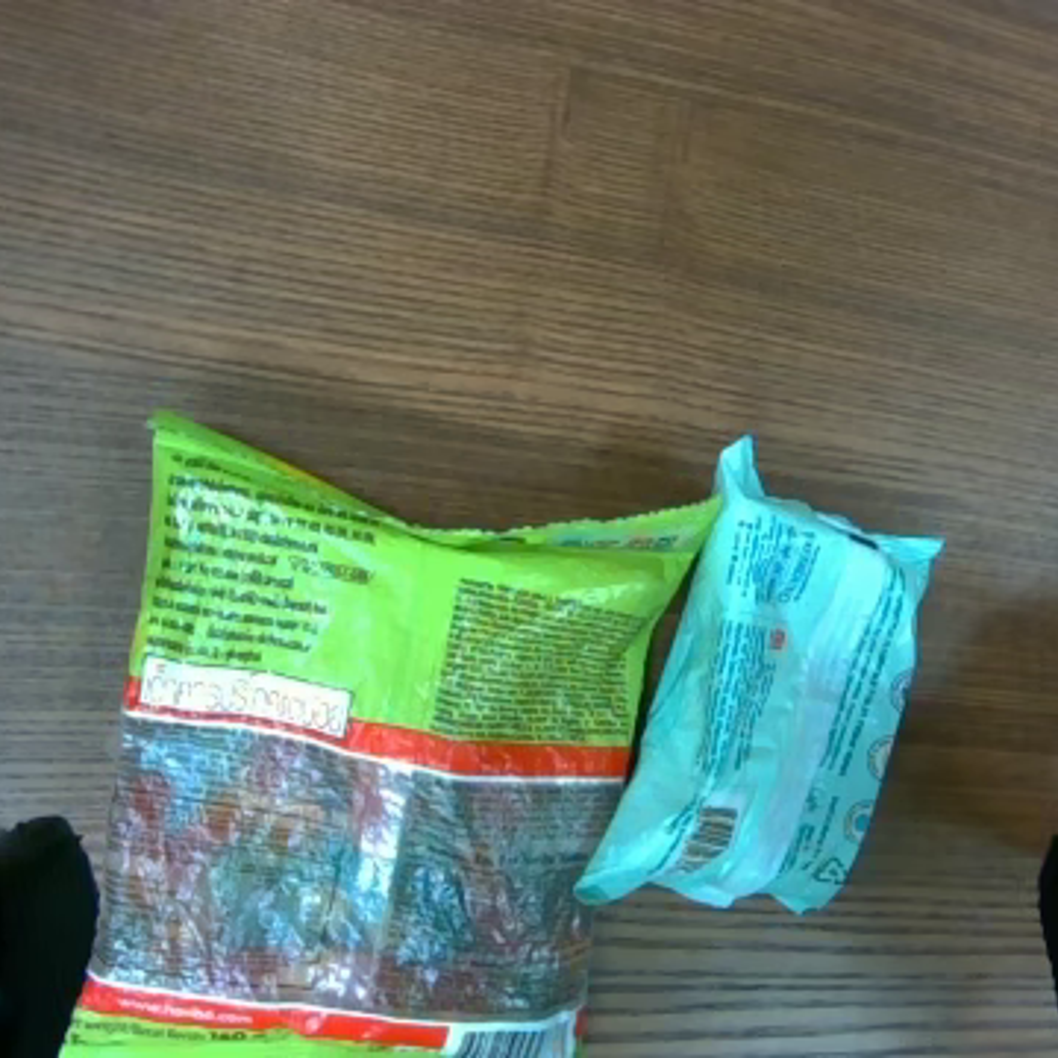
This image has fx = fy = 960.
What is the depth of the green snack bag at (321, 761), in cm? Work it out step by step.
Actual span ~ 12.6 cm
Endpoints: (120, 735), (624, 802)
Span in the image = sqrt((624 - 120)**2 + (802 - 735)**2) = 508 px
Distance = focal length * actual span / span in the image = 960 * 12.6 / 508 = 23.8 cm
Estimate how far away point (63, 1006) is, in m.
0.090
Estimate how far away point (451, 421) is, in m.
0.260
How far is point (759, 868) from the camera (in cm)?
25.4
